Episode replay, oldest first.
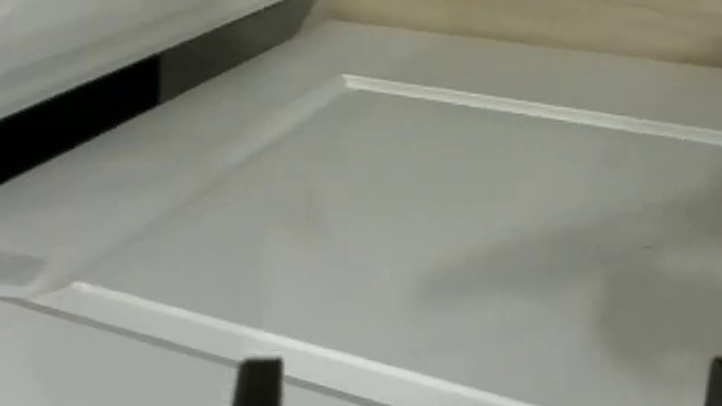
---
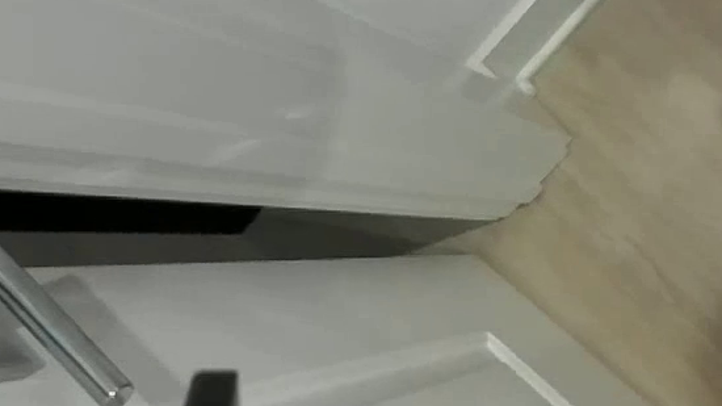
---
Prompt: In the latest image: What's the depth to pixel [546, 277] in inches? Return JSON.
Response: {"estimate_in": 50.3}

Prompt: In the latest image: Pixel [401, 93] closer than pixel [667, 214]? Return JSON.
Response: {"estimate": true}

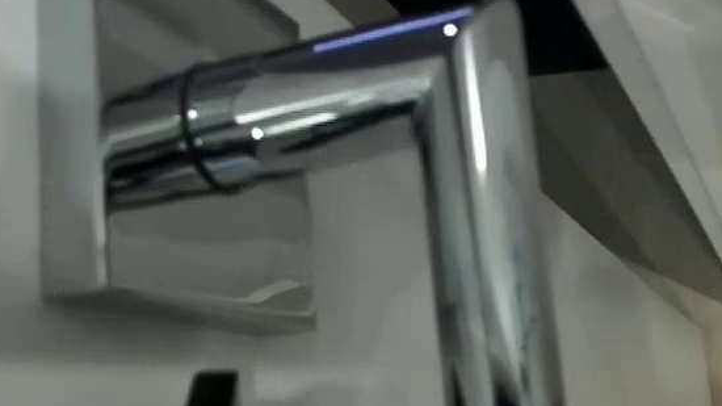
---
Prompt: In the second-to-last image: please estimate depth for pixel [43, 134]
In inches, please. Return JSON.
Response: {"estimate_in": 20.5}

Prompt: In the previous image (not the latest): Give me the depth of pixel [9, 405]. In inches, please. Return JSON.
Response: {"estimate_in": 19.8}

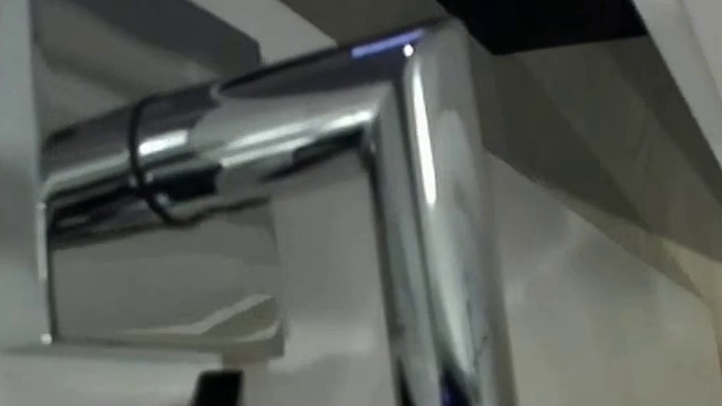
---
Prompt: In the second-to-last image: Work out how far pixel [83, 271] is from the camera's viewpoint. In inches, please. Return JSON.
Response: {"estimate_in": 6.4}

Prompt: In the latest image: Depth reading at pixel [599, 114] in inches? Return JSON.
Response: {"estimate_in": 43.8}

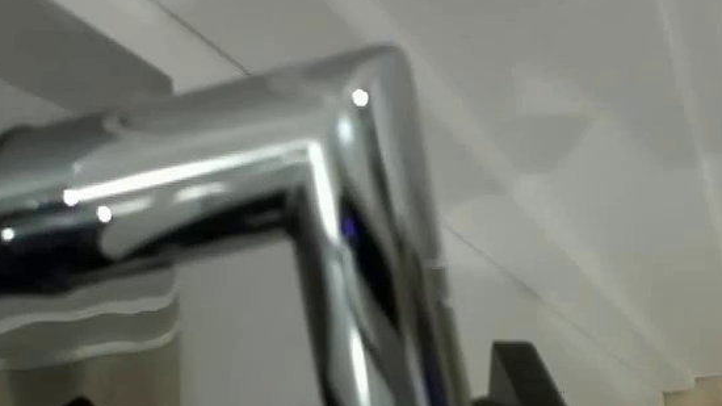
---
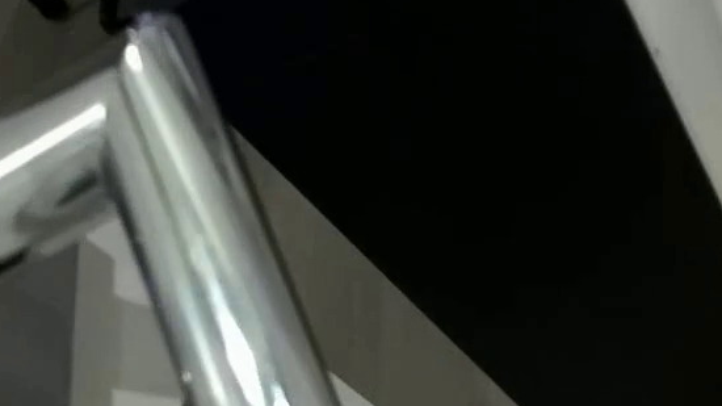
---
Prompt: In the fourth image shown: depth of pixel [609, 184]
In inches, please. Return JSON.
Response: {"estimate_in": 42.8}

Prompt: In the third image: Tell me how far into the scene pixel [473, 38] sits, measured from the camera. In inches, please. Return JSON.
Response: {"estimate_in": 6.1}

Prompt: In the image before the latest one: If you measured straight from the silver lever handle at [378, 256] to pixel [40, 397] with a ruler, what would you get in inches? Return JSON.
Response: {"estimate_in": 2.2}

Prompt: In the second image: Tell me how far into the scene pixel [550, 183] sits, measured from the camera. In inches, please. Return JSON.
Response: {"estimate_in": 50.5}

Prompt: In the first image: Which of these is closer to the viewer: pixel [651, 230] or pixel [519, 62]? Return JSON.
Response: {"estimate": "pixel [651, 230]"}

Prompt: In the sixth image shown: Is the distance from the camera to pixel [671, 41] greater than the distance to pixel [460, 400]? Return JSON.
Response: {"estimate": false}

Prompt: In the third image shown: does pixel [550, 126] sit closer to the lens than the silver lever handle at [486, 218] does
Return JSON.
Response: {"estimate": false}

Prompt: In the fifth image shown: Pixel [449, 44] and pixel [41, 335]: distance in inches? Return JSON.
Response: {"estimate_in": 5.0}

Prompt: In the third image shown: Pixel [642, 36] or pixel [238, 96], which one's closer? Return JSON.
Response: {"estimate": "pixel [238, 96]"}

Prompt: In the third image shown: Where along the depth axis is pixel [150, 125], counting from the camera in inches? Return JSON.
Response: {"estimate_in": 6.6}

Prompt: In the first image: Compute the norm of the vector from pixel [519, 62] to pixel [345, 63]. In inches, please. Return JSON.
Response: {"estimate_in": 8.4}

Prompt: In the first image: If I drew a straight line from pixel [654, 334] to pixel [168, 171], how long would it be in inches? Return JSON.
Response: {"estimate_in": 18.0}

